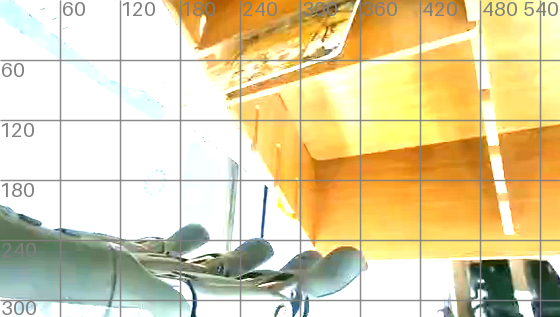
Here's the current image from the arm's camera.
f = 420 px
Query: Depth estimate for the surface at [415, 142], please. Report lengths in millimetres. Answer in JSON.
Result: {"estimate_mm": 238}
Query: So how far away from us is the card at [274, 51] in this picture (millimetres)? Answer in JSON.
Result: {"estimate_mm": 126}
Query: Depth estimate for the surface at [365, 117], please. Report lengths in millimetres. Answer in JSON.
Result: {"estimate_mm": 232}
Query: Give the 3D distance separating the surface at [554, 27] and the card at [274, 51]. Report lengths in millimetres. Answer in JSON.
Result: {"estimate_mm": 126}
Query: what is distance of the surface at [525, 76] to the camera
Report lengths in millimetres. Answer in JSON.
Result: {"estimate_mm": 197}
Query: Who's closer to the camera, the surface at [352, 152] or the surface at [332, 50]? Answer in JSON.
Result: {"estimate": "surface at [332, 50]"}
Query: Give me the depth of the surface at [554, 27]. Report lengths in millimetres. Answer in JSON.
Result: {"estimate_mm": 179}
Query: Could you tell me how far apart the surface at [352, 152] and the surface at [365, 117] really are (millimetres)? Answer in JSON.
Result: {"estimate_mm": 28}
